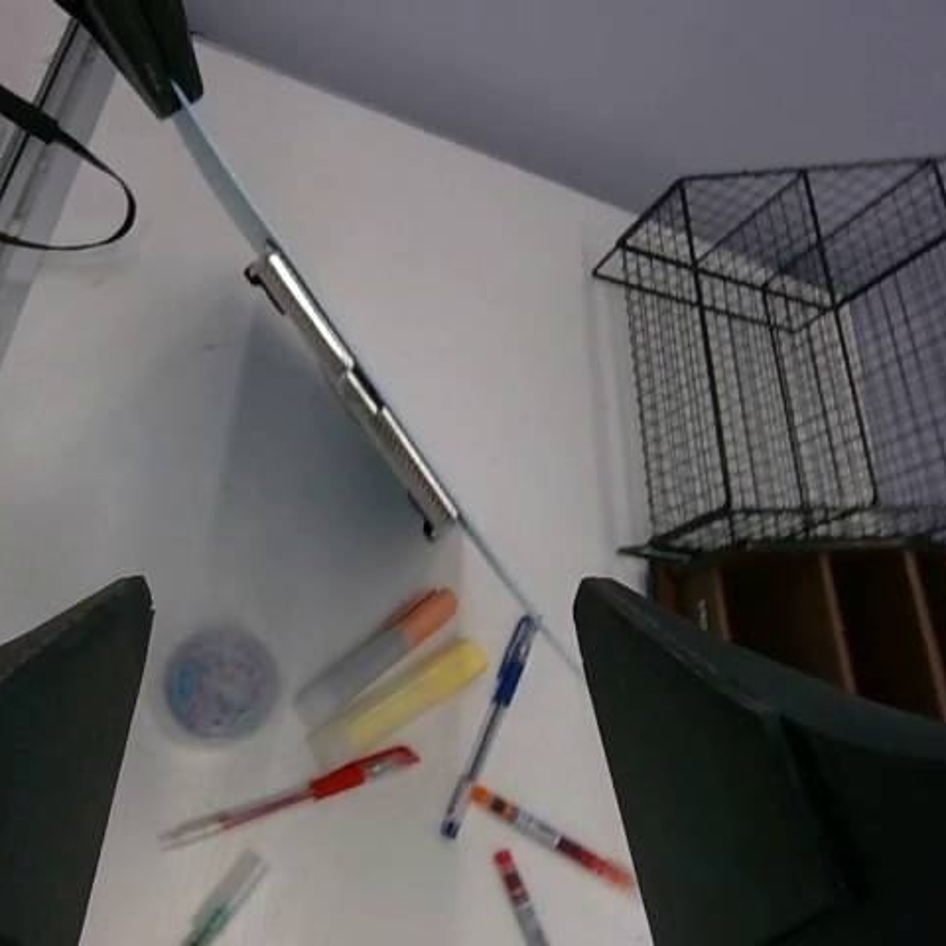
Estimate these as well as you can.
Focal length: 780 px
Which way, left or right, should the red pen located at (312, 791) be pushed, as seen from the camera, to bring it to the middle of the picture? right
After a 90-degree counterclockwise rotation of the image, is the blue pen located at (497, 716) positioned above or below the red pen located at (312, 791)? above
